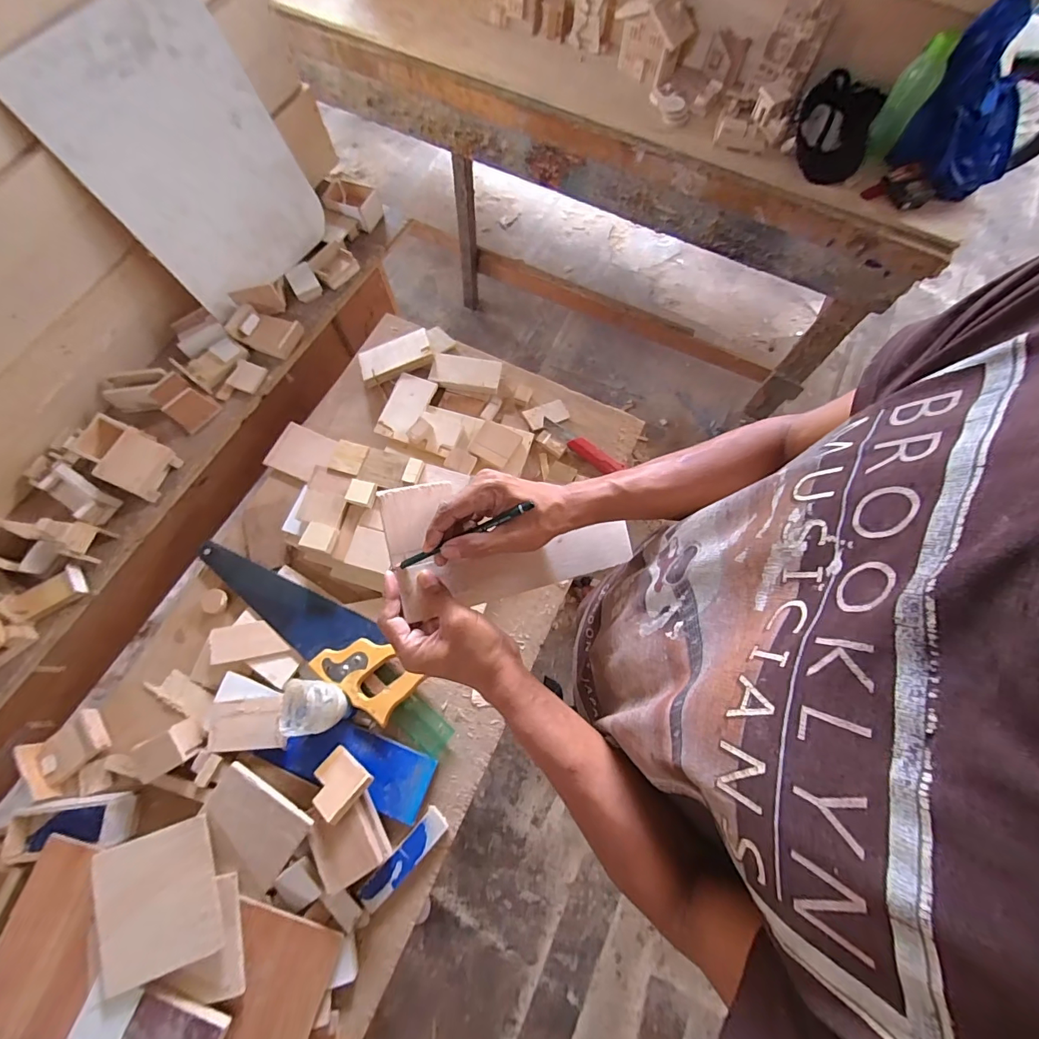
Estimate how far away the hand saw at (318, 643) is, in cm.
66.0
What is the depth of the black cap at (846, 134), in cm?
100.9
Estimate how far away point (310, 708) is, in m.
0.564
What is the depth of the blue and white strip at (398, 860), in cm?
56.7
